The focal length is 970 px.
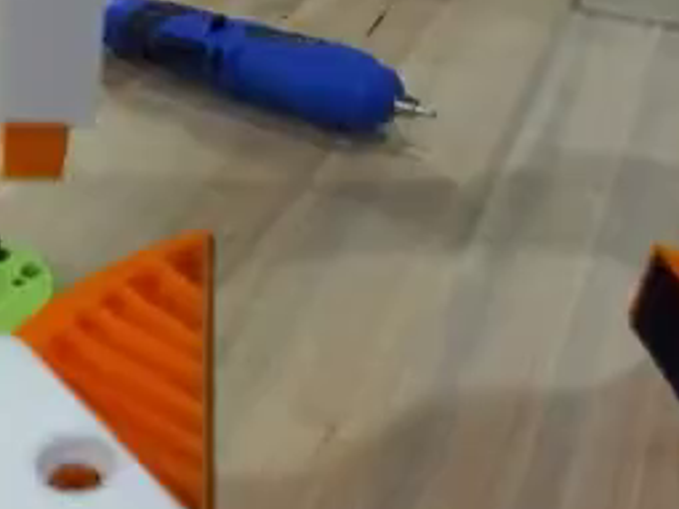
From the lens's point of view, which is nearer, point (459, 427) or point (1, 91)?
point (1, 91)

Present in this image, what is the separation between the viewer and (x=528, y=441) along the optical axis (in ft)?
1.297

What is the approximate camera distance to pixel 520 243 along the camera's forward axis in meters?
0.501

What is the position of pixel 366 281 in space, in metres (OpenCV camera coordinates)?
(0.011, 0.012, 0.460)

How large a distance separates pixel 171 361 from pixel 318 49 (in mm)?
410

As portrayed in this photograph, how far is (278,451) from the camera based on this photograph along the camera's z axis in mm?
372

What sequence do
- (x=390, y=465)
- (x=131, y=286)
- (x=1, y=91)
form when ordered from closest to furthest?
(x=131, y=286)
(x=1, y=91)
(x=390, y=465)

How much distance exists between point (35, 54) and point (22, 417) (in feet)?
0.625

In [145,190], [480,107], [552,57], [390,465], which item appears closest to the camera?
[390,465]

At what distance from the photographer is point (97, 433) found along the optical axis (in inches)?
5.40

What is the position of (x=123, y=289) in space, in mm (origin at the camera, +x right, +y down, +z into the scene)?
(-38, 6, 169)

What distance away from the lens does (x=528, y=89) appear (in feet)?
2.084

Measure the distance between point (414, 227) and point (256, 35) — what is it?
15.5cm

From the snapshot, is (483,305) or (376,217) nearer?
(483,305)

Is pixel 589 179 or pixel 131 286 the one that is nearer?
pixel 131 286

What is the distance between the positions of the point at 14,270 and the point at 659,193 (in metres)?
0.347

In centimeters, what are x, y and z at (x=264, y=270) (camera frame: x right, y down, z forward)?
(-3.6, 0.8, 45.7)

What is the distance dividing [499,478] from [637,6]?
47.2cm

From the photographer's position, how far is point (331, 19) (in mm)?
687

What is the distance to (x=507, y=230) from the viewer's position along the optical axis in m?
0.508

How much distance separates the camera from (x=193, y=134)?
1.788 feet

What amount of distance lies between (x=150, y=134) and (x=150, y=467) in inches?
16.49

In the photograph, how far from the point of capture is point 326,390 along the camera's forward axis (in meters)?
0.401
